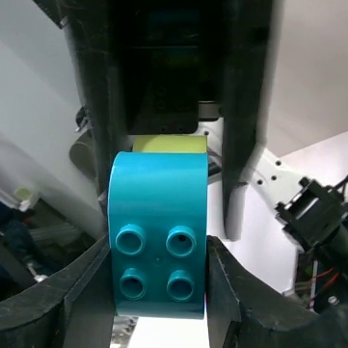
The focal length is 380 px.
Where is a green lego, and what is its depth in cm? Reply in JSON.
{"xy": [170, 143], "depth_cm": 16.6}
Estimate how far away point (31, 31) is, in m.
2.67
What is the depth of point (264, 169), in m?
0.51
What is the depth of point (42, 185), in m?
2.90
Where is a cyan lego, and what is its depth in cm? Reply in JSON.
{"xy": [159, 236], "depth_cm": 12.1}
